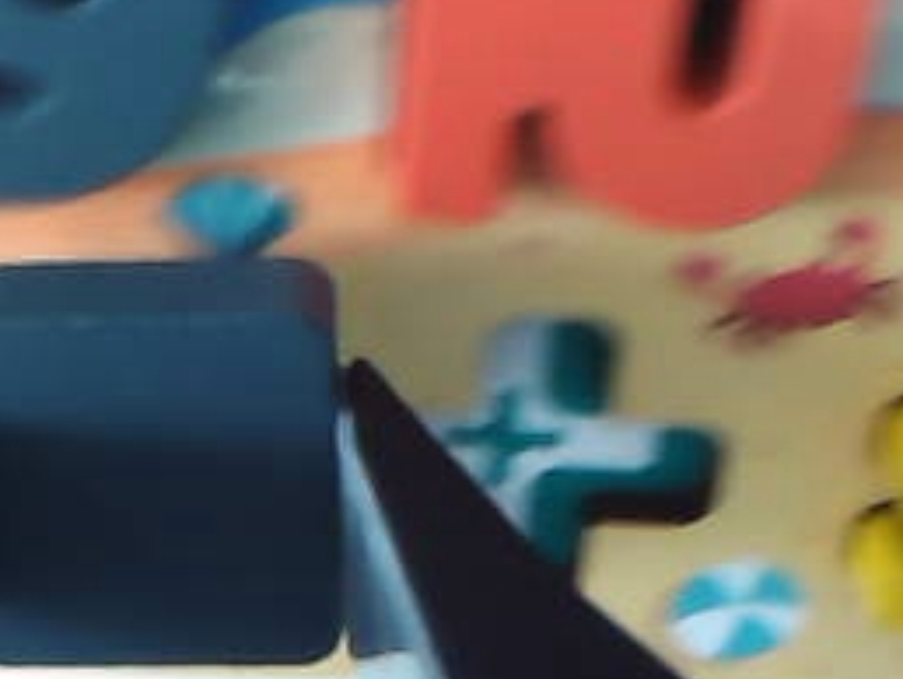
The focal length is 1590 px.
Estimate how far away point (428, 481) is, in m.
0.10
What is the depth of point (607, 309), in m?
0.15
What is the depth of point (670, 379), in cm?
15.7
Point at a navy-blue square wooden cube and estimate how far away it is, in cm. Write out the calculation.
Location: (134, 414)
Edges: (130, 265), (139, 664)
Apparent span = √((139 - 130)² + (664 - 265)²) = 399 px
Physical span ≈ 3.0 cm
Distance from the camera = focal length · physical span / apparent span = 1590 · 3.0 / 399 = 12.0 cm
